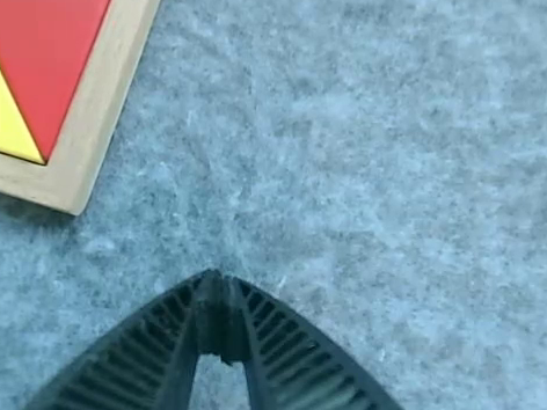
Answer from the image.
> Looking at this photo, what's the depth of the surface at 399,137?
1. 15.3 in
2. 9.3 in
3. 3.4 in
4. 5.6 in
4
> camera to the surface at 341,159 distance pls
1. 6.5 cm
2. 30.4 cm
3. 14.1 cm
3
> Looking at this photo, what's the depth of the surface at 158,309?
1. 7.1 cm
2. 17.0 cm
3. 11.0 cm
3
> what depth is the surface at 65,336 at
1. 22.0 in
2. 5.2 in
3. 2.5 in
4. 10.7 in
2
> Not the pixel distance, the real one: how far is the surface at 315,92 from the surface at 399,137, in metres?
0.026 m
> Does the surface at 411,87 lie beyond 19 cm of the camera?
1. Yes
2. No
2
